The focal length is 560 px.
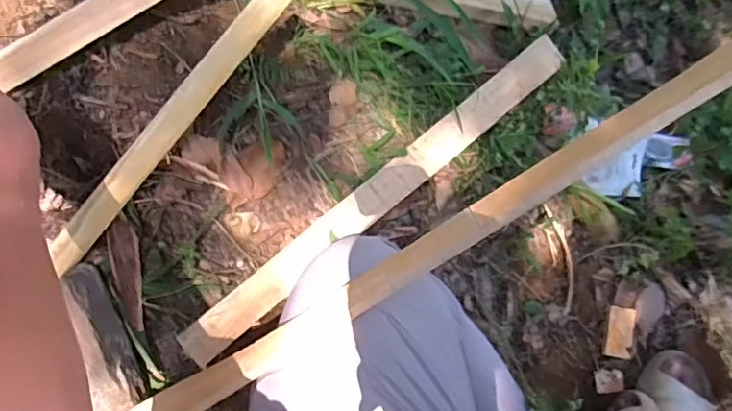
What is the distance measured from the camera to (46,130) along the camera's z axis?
0.638 m

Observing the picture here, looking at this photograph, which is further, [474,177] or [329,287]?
[474,177]

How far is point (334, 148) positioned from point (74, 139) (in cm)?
30.8

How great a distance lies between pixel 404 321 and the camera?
55.2cm

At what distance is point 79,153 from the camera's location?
641mm

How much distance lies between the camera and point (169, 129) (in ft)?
2.020

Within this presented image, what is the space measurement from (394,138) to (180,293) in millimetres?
344

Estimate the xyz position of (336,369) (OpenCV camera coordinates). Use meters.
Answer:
(-0.027, 0.152, 0.521)

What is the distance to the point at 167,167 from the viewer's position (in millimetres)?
672

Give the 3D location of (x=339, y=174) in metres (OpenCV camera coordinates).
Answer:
(-0.035, -0.041, 0.740)

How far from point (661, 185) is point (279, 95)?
761 mm

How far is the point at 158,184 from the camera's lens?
67.2cm

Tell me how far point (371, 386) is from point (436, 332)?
98 mm

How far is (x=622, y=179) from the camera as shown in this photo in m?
1.038

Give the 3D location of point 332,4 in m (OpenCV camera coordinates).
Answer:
(-0.046, -0.280, 0.780)

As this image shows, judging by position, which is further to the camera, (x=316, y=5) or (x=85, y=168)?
(x=316, y=5)

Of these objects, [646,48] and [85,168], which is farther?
[646,48]

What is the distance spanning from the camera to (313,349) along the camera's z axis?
540 mm

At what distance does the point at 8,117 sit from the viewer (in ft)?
1.591

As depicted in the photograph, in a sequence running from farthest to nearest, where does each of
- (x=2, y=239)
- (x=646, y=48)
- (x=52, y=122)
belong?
(x=646, y=48), (x=52, y=122), (x=2, y=239)

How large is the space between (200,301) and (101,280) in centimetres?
11.3

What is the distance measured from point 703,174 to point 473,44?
58.9 cm

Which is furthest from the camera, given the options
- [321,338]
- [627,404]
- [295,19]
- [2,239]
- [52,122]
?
[627,404]
